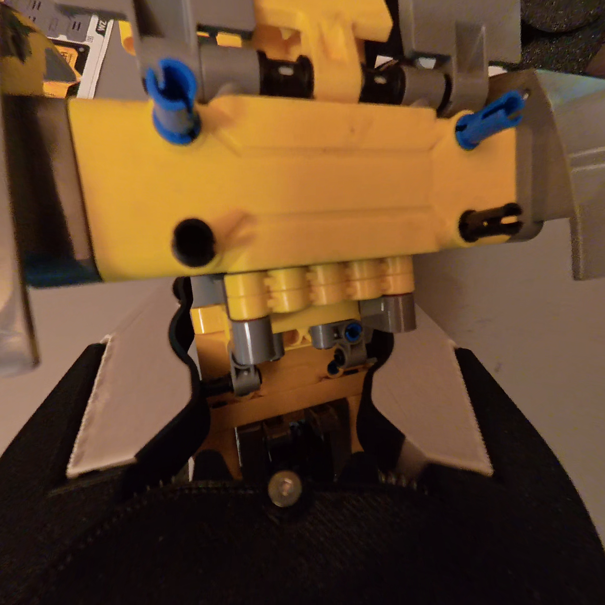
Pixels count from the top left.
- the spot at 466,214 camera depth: 7.6 centimetres
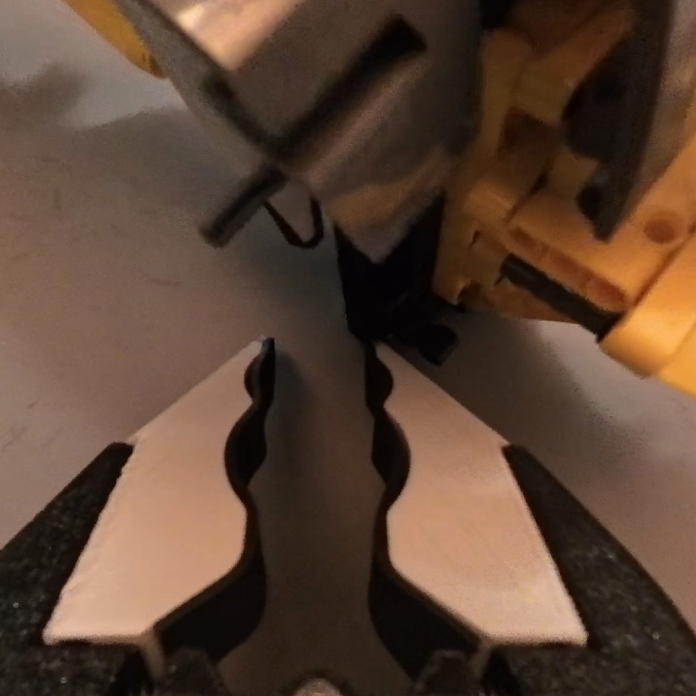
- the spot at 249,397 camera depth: 10.5 centimetres
